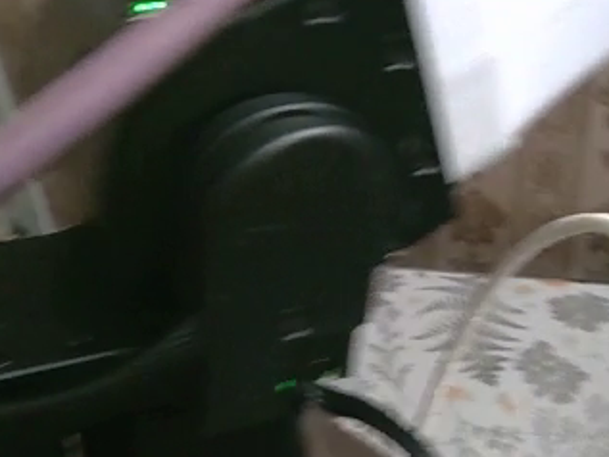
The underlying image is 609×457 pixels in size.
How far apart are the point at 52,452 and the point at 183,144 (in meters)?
0.07

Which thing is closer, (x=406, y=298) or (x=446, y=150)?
(x=446, y=150)

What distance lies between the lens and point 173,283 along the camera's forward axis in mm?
127

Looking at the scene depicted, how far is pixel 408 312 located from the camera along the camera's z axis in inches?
26.92

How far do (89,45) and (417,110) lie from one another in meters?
0.06

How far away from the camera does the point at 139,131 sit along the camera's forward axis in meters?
0.12

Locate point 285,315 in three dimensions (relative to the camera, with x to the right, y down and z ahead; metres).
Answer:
(-0.003, 0.015, 0.129)

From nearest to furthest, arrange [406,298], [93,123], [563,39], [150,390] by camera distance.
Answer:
[93,123] < [150,390] < [563,39] < [406,298]

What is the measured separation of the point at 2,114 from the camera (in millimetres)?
858

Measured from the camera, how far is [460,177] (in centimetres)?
14.8

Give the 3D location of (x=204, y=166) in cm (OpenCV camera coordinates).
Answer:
(-1.5, -0.9, 11.4)

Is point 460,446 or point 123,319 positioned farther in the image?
point 460,446

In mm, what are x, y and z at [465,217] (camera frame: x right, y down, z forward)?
(167, -10, 773)

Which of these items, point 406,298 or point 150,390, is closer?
point 150,390

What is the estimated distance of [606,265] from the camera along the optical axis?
0.76 metres

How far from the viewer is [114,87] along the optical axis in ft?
0.37

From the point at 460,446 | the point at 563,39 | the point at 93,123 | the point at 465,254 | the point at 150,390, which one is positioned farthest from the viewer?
the point at 465,254

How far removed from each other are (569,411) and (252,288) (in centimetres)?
50.2

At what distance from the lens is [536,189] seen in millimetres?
733

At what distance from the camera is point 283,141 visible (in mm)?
113

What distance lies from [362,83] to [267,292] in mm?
39

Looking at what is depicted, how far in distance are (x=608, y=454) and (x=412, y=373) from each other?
0.17 meters

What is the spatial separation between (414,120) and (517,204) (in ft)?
2.11
